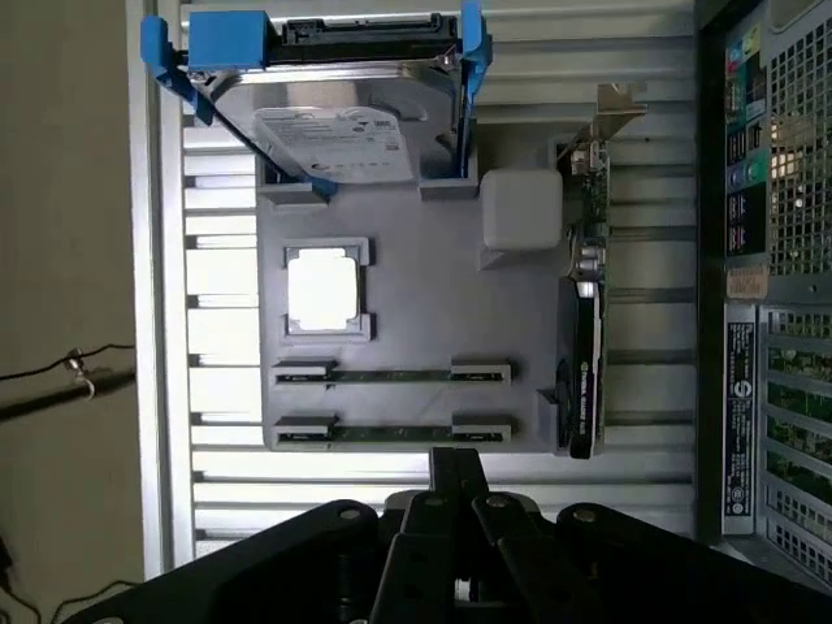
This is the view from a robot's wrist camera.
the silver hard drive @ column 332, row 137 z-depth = 23.5 cm
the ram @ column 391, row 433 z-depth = 32.6 cm
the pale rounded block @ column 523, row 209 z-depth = 18.3 cm
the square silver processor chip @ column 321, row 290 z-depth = 31.5 cm
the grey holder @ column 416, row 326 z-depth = 32.6 cm
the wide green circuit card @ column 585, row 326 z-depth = 24.8 cm
